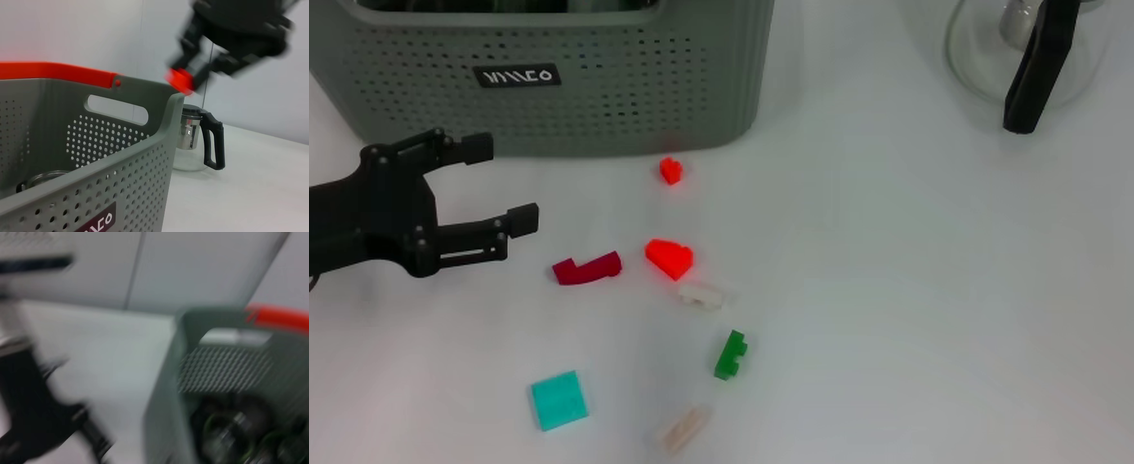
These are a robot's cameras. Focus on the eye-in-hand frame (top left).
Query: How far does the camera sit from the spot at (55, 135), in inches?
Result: 18.3 in
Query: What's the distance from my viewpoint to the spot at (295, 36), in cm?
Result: 83.0 cm
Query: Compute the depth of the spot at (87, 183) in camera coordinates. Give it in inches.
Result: 8.1 in
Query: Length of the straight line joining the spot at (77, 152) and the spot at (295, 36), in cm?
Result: 69.6 cm
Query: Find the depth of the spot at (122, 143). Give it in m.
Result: 0.424 m
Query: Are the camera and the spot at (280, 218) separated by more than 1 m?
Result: no
